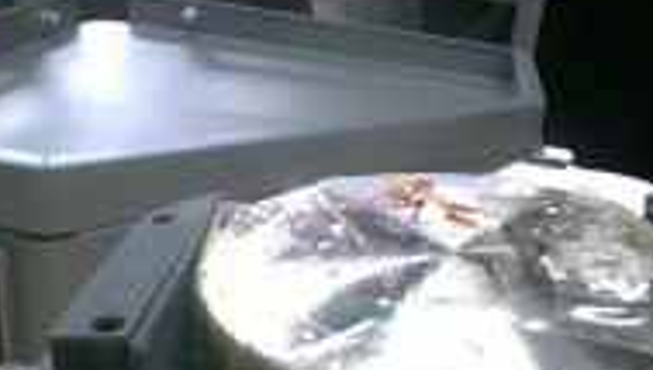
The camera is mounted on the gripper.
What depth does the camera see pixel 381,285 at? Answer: Around 0.077 m.
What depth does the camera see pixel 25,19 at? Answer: Around 0.392 m.
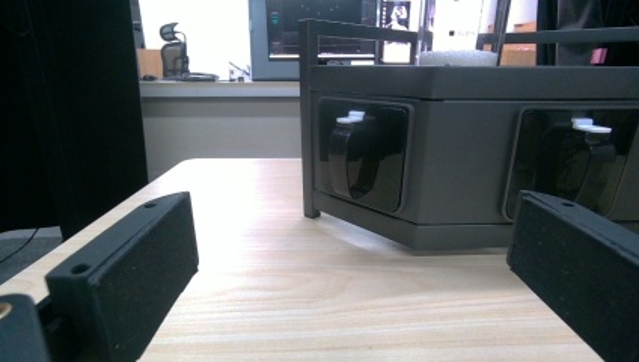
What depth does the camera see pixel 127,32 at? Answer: Around 1.186 m.
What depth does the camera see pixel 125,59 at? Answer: Around 1.205 m.
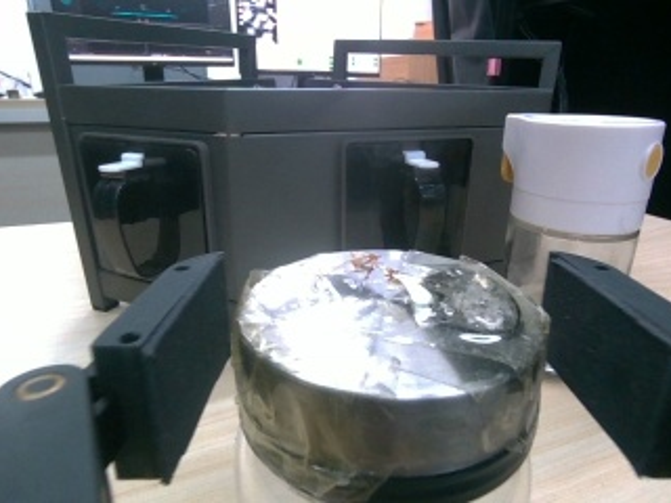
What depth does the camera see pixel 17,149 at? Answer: Around 1.358 m.
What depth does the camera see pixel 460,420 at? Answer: Around 0.069 m.
